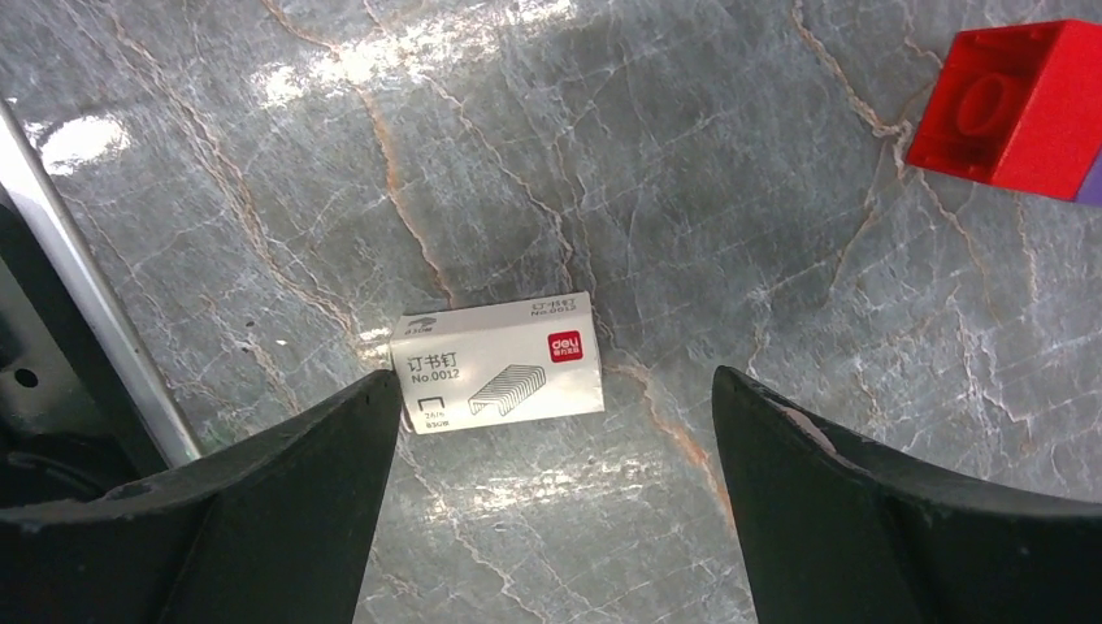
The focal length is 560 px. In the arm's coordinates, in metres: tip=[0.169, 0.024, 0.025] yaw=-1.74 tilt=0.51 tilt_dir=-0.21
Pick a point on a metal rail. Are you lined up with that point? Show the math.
Metal rail: at (91, 299)
Spot straight below the gripper: (552, 380)
Error right in the picture ≈ -0.131 m
Error up in the picture ≈ 0.019 m
Picture right, in the arm's axes = (cos(yaw), sin(yaw)) = (cos(-1.74), sin(-1.74)) = (-0.168, -0.986)
Picture up, in the arm's axes = (-sin(yaw), cos(yaw)) = (0.986, -0.168)
Move = error right * picture right + error up * picture up = -0.131 * (-0.168, -0.986) + 0.019 * (0.986, -0.168) = (0.041, 0.126) m
Target = tip + move = (0.169, 0.024) + (0.041, 0.126) = (0.210, 0.150) m
Distance to move = sqrt(0.041^2 + 0.126^2) = 0.133 m
Lined up (within 0.02 m)? 0.133 >= 0.02, so no
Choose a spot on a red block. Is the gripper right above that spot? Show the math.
Red block: at (1014, 104)
Spot straight below the gripper: (552, 380)
Error right in the picture ≈ 0.096 m
Error up in the picture ≈ 0.069 m
Picture right, in the arm's axes = (cos(yaw), sin(yaw)) = (cos(-1.74), sin(-1.74)) = (-0.168, -0.986)
Picture up, in the arm's axes = (-sin(yaw), cos(yaw)) = (0.986, -0.168)
Move = error right * picture right + error up * picture up = 0.096 * (-0.168, -0.986) + 0.069 * (0.986, -0.168) = (0.052, -0.106) m
Target = tip + move = (0.169, 0.024) + (0.052, -0.106) = (0.221, -0.082) m
Distance to move = sqrt(0.052^2 + (-0.106)^2) = 0.118 m
Lined up (within 0.02 m)? 0.118 >= 0.02, so no
